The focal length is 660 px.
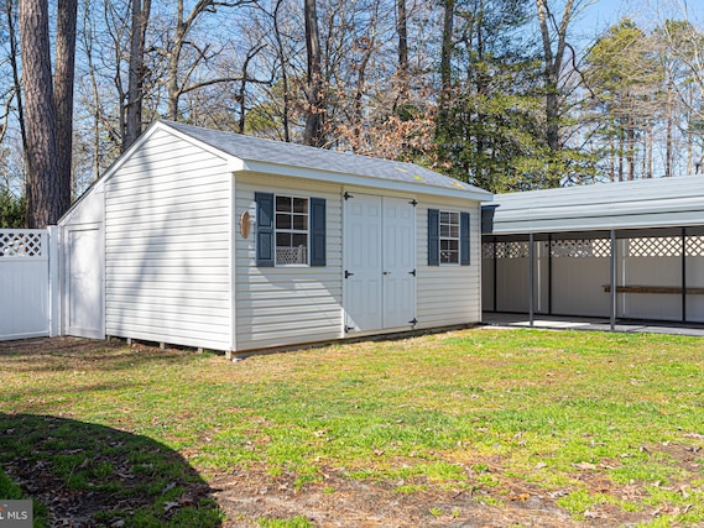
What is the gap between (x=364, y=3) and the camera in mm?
20086

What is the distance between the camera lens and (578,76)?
22.8 meters

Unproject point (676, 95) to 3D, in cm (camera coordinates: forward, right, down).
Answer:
(2203, 1082, -562)

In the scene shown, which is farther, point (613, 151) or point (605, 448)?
point (613, 151)

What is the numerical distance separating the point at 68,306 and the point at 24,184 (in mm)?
17982

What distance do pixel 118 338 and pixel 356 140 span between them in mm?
10613

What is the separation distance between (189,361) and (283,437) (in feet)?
12.4

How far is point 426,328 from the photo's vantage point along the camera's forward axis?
1115 centimetres

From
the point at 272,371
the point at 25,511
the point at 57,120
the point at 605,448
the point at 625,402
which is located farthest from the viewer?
the point at 57,120

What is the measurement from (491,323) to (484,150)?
31.6 feet

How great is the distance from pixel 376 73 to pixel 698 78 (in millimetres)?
10464

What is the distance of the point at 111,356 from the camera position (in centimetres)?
852

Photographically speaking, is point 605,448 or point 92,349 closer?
point 605,448

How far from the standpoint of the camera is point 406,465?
398cm

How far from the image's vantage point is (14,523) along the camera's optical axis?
286 cm

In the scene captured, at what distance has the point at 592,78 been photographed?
2226cm

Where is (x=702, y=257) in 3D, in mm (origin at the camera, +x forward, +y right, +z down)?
(12431, 6590, -116)

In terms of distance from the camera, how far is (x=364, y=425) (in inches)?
191

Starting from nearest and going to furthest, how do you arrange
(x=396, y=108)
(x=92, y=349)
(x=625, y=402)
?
(x=625, y=402), (x=92, y=349), (x=396, y=108)

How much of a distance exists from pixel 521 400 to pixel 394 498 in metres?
2.63

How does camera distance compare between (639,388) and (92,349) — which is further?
(92,349)

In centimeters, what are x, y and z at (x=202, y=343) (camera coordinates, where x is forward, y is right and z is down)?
(854, -196, 103)

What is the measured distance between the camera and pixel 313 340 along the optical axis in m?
9.22
